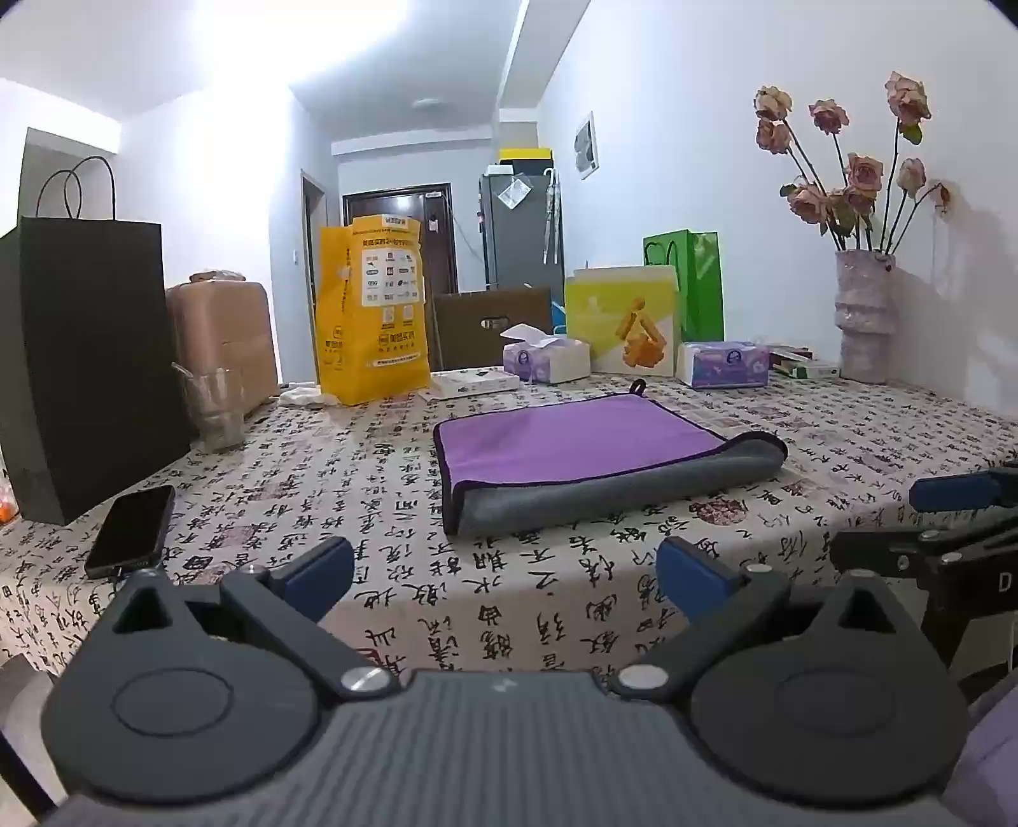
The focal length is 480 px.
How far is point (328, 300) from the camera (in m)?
0.760
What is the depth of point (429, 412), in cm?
68.4
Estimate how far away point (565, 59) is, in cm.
246.5
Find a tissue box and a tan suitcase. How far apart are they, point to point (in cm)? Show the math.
Tissue box: pixel (549, 360), depth ≈ 78.9 cm
Tan suitcase: pixel (221, 320), depth ≈ 62.0 cm
Difference across the image ≈ 50.9 cm
Depth difference = 78.9 − 62.0 = 16.9 cm
Distance = √(difference across the image² + depth difference²) = √(50.9² + 16.9²) = 53.6 cm
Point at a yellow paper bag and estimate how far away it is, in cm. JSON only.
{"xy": [369, 320], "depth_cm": 73.6}
